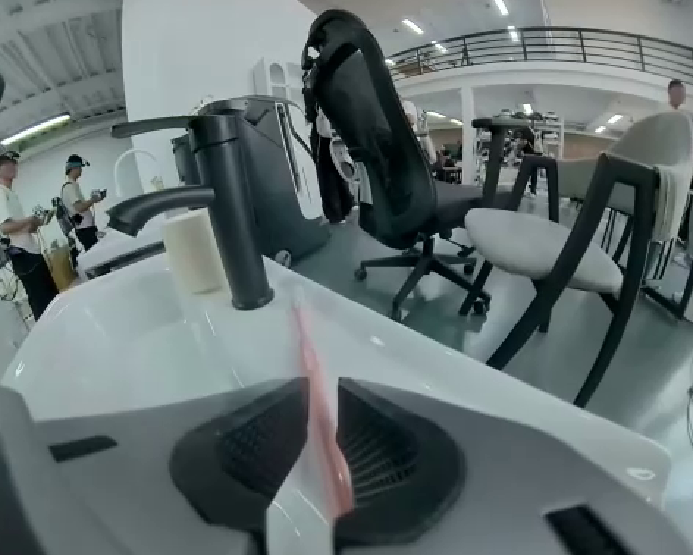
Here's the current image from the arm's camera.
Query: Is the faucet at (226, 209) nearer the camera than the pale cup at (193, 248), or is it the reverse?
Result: The faucet.
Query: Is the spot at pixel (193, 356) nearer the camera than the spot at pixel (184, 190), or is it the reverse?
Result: The spot at pixel (184, 190).
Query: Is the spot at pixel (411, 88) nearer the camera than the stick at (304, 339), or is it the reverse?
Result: The stick at (304, 339).
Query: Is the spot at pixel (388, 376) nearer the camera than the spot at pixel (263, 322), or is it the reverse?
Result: The spot at pixel (388, 376).
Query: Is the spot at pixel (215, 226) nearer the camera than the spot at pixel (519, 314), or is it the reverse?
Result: The spot at pixel (215, 226).
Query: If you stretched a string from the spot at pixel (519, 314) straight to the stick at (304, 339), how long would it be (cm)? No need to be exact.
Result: 103cm.
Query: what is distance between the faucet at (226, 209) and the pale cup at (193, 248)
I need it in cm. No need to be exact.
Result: 9cm.
